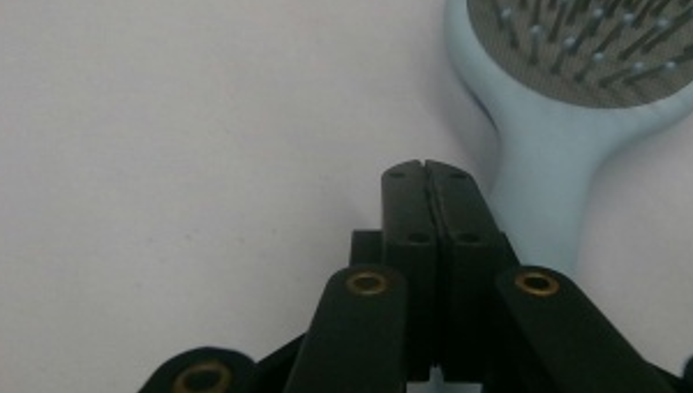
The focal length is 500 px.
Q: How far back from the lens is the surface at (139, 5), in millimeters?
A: 154 millimeters.
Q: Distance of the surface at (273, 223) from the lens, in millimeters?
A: 129 millimeters.
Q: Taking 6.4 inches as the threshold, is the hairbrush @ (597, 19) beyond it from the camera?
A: No.
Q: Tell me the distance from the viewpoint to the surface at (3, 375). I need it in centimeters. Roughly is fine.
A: 12 centimeters.
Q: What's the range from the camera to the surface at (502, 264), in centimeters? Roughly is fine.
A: 8 centimeters.
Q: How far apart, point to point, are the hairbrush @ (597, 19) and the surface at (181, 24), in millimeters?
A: 114 millimeters.
